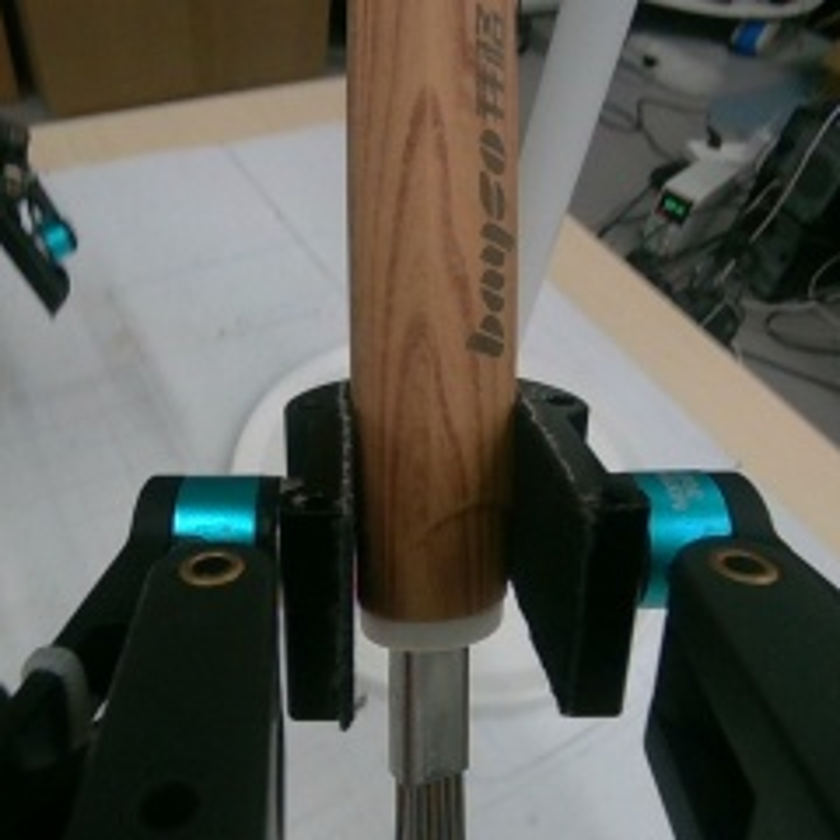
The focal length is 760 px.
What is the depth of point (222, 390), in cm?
40.3
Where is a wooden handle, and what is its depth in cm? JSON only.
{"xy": [435, 106], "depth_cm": 8.5}
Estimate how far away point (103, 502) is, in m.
0.349
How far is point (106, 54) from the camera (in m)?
1.708
